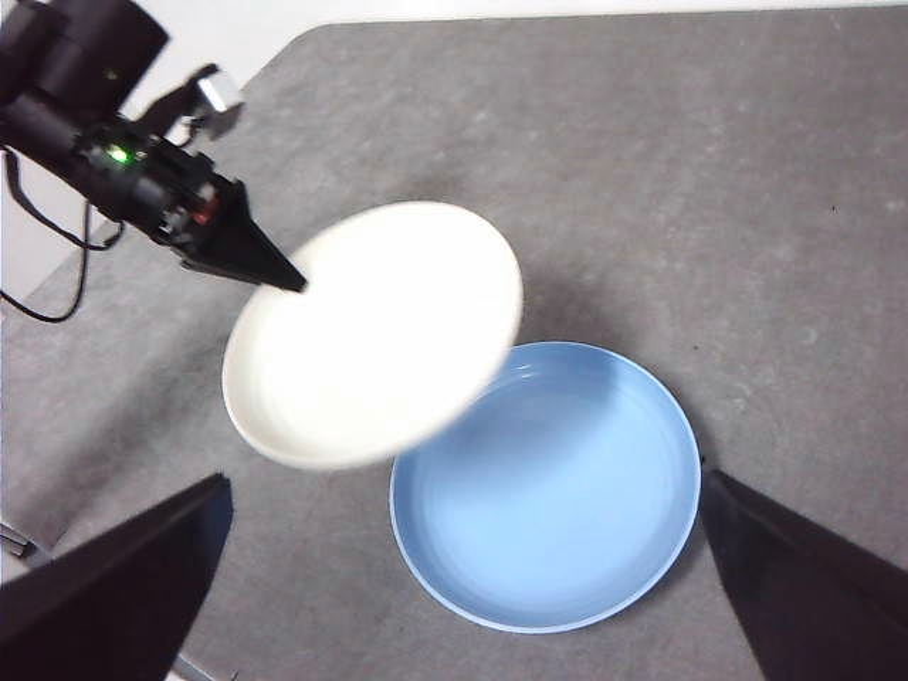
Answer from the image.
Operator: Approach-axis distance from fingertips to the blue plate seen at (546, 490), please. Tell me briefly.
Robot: The blue plate seen at (546, 490): 25.3 cm.
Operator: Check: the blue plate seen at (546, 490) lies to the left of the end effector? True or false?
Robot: false
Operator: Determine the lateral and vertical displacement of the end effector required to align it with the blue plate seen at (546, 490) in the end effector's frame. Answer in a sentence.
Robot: The gripper should go 5.3 cm to the right and 17.4 cm down.
